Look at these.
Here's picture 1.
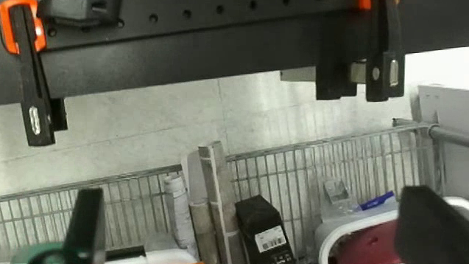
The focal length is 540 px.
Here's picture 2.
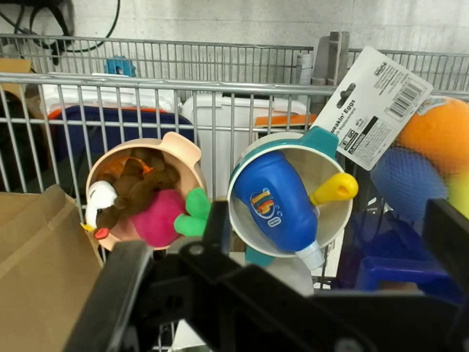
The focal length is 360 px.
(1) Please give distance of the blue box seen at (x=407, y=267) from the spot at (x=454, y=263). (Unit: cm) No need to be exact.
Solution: 17 centimetres
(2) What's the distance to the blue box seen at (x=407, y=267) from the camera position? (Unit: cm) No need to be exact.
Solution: 28 centimetres
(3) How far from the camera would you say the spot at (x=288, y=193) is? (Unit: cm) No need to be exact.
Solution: 34 centimetres
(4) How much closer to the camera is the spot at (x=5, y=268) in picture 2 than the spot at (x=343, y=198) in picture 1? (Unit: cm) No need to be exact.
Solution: 81 centimetres
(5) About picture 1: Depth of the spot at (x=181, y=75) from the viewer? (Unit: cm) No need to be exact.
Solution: 43 centimetres
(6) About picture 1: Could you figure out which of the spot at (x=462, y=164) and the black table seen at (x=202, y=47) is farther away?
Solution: The spot at (x=462, y=164)
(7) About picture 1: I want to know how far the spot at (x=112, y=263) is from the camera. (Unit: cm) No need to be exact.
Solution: 89 centimetres
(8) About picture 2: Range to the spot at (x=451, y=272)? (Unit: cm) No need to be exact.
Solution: 13 centimetres
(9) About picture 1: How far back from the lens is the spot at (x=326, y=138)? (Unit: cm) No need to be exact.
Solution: 117 centimetres
